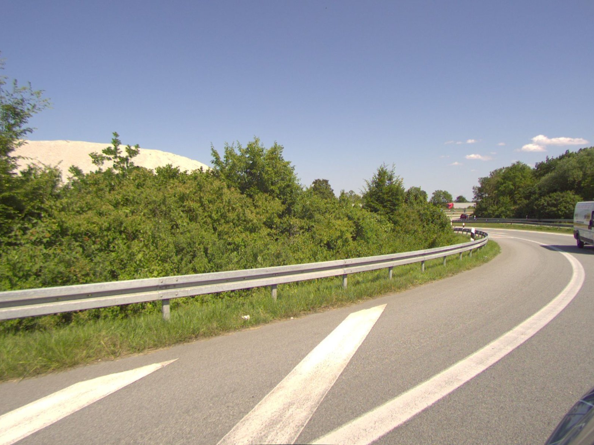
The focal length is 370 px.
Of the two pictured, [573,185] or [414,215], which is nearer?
[414,215]

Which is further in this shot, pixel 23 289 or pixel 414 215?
pixel 414 215

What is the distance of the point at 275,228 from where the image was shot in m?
13.1

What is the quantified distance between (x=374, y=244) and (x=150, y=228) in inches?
361

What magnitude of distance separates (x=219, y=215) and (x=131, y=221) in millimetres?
2609

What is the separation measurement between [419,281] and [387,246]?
6.00 meters

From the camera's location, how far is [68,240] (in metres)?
7.57

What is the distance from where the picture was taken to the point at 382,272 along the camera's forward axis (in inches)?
407

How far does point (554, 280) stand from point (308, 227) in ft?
25.5

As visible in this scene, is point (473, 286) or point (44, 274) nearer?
point (44, 274)

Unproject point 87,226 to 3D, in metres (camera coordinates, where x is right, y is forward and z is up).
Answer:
(-4.41, 7.71, -0.07)

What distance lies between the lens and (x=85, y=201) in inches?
346

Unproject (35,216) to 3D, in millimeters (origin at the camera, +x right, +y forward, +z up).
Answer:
(-5494, 7697, 136)

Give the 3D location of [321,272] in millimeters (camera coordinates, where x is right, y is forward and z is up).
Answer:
(483, 7355, -958)

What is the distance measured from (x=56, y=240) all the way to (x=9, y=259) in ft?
4.58

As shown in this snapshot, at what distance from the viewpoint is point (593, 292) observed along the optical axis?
783 cm

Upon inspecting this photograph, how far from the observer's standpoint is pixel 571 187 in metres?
61.8

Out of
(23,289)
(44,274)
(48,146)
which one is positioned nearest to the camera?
(23,289)

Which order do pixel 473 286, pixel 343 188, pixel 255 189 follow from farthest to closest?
pixel 343 188 → pixel 255 189 → pixel 473 286

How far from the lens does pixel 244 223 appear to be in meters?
10.6

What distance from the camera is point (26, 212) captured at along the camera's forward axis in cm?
747

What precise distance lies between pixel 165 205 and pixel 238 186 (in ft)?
12.1

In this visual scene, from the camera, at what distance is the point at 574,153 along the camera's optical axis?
70.1m
